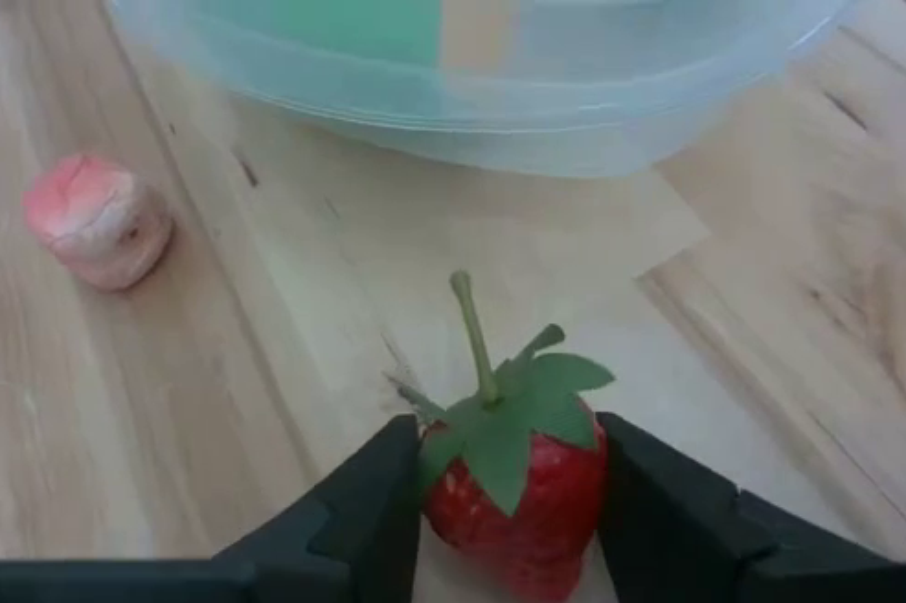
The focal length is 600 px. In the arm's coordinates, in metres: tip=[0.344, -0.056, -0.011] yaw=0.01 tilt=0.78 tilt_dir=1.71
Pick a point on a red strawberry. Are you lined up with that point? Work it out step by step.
Red strawberry: at (520, 515)
Where the gripper would land, going straight down: (505, 435)
Offset right in the picture ≈ 0.003 m
Offset up in the picture ≈ -0.016 m
Picture right, in the arm's axes = (cos(yaw), sin(yaw)) = (cos(0.01), sin(0.01)) = (1.000, 0.010)
Picture up, in the arm's axes = (-sin(yaw), cos(yaw)) = (-0.010, 1.000)
Move = offset right * picture right + offset up * picture up = 0.003 * (1.000, 0.010) + (-0.016) * (-0.010, 1.000) = (0.003, -0.016) m
Target = tip + move = (0.344, -0.056) + (0.003, -0.016) = (0.347, -0.072) m
Distance to move = sqrt(0.003^2 + (-0.016)^2) = 0.016 m
Lined up (within 0.02 m)? 0.016 < 0.02, so yes
